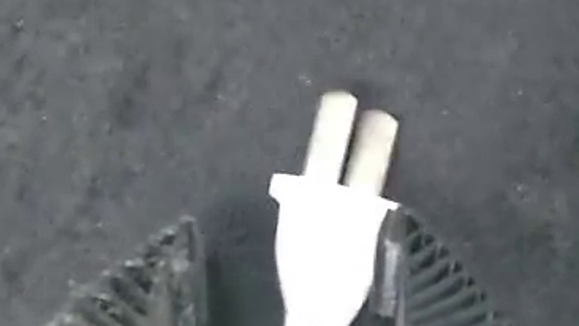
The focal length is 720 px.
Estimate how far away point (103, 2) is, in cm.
12.1
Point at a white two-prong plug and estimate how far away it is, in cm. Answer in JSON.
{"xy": [331, 220], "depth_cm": 11.8}
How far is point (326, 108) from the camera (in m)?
0.123
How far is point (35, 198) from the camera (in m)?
0.122
